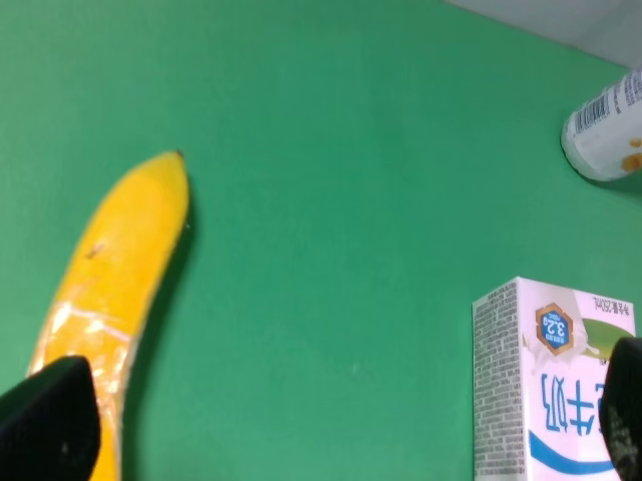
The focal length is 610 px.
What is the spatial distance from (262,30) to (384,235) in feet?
0.385

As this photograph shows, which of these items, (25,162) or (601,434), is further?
(25,162)

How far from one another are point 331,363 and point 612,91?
0.681 ft

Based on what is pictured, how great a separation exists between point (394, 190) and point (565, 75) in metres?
0.155

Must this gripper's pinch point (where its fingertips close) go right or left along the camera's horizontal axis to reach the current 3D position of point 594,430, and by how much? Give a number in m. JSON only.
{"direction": "right", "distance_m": 0.045}

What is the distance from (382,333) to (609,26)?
0.241 metres

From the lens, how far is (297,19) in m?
0.310

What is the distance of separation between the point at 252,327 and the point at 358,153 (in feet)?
0.339

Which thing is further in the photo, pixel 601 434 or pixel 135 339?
pixel 135 339

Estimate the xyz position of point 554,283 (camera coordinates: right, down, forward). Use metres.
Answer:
(0.118, 0.020, 0.316)

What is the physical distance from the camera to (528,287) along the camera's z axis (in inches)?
10.04

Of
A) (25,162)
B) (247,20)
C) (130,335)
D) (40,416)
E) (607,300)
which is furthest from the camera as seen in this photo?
(247,20)

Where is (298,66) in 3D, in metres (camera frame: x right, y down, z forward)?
(-0.013, -0.088, 0.301)

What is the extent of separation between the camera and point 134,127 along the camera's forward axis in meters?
0.258

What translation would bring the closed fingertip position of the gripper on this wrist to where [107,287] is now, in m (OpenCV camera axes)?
(-0.076, -0.016, 0.081)

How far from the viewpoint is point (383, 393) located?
261 mm

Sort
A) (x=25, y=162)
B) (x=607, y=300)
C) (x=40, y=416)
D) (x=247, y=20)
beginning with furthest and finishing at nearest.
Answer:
(x=247, y=20) > (x=607, y=300) > (x=25, y=162) > (x=40, y=416)

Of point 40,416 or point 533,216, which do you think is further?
point 533,216

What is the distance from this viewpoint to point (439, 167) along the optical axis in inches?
12.38

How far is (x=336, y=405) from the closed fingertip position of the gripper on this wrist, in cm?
13.3

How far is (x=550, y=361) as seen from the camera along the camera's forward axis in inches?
9.76

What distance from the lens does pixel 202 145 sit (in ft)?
0.877

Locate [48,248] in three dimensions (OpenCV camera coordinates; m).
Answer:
(-0.103, 0.001, 0.229)

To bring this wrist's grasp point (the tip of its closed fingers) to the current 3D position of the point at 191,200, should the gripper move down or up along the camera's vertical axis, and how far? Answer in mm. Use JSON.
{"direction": "up", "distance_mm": 48}

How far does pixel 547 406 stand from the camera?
0.240 meters

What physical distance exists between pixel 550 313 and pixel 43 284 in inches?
7.85

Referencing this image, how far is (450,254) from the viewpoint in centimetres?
29.9
